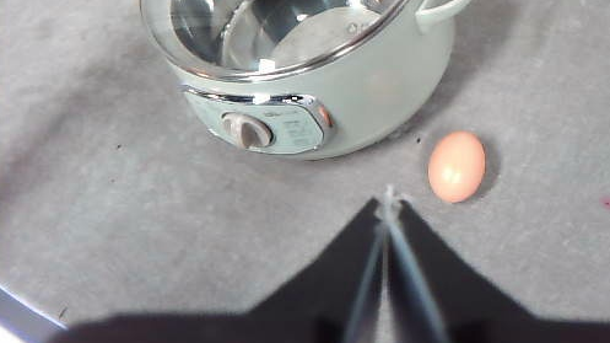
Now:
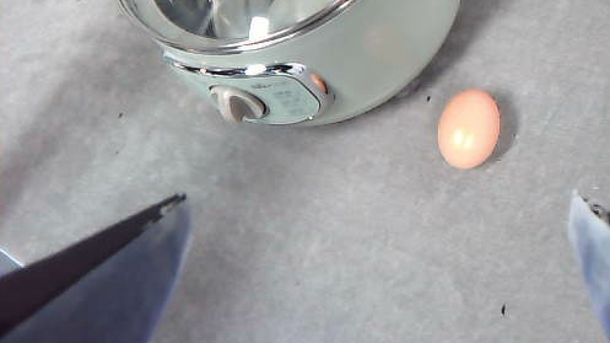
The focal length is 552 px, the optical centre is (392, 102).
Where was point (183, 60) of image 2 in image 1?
[198, 87]
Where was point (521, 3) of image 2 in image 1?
[503, 60]
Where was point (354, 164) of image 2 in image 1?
[347, 197]
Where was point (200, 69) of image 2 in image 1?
[215, 95]
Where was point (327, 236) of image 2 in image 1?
hidden
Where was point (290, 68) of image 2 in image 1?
[300, 98]
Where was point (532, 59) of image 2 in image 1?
[512, 109]
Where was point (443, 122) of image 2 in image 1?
[433, 160]
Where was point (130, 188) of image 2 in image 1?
[124, 216]
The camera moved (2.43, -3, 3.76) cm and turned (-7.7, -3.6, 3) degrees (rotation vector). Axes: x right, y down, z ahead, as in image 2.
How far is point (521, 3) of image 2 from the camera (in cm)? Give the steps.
Match in image 1: (503, 60)
Lens distortion: small
Corrected for the turn = (503, 60) rotated by (7.7, 3.6, -3) degrees = (538, -24)
Disparity in y = -24 - 3 = -27 px
Pixels from centre = -24 - 102 = -126 px
Depth = (focal length × move down - pixels from centre × move ahead) / disparity = (552 × (-3) - (-126) × 3.76) / (-27) = (-1656 - (-473.76)) / (-27) = -1182.24 / (-27) = 43.8 cm
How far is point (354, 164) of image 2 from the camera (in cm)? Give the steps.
Match in image 1: (347, 197)
Lens distortion: small
Corrected for the turn = (347, 197) rotated by (7.7, 3.6, -3) degrees = (385, 123)
Disparity in y = 123 - 164 = -41 px
Pixels from centre = 123 - 102 = 21 px
Depth = (focal length × move down - pixels from centre × move ahead) / disparity = (552 × (-3) - 21 × 3.76) / (-41) = (-1656 - 78.96) / (-41) = -1734.96 / (-41) = 42.3 cm
